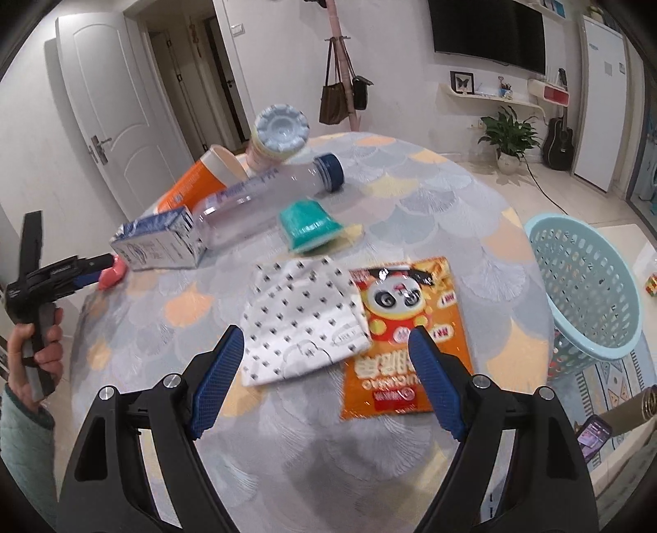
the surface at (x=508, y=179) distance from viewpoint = 1.48 m.
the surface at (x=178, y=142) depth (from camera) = 1.83 m.
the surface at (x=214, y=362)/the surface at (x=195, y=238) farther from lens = The surface at (x=195, y=238).
